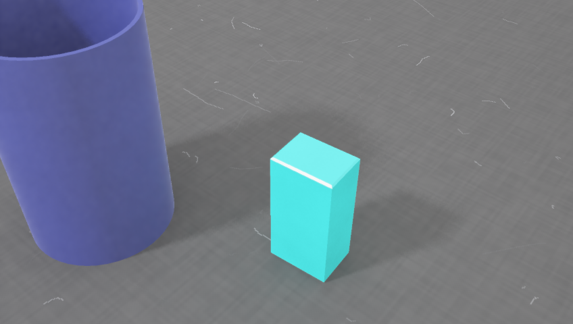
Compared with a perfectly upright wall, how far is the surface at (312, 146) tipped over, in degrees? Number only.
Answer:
90
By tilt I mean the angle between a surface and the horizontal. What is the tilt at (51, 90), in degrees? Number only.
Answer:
90
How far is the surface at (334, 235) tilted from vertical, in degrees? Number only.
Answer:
0
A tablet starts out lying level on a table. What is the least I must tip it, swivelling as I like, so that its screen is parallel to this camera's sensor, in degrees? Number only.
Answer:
49
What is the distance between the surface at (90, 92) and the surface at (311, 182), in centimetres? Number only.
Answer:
9.4
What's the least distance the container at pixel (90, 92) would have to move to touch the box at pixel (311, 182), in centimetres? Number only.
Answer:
5.6
